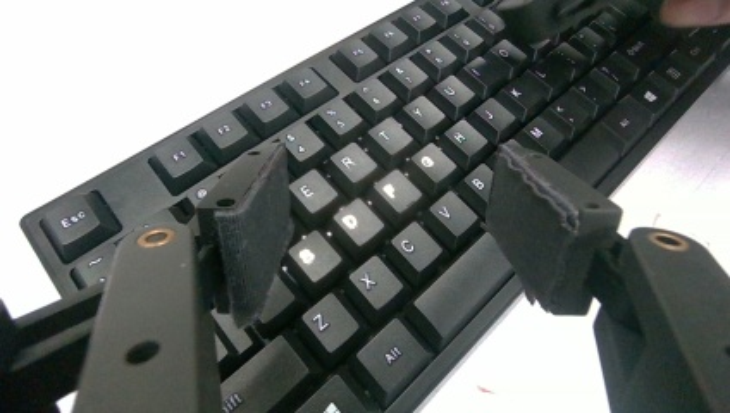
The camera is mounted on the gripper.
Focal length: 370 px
the letter keys @ <391, 184> depth from viewpoint: 0.13 meters
the point at <639, 250> camera distance: 0.06 meters
nearest to cam (the point at <586, 324>|the point at <37, 57>): the point at <586, 324>
the point at <482, 128> vs the point at <410, 369> farther: the point at <482, 128>
the point at <133, 143> distance from viewpoint: 0.16 meters
depth reading for the point at <98, 93>: 0.17 meters
the letter keys @ <391, 184> to the point at <639, 250> dist: 0.08 meters
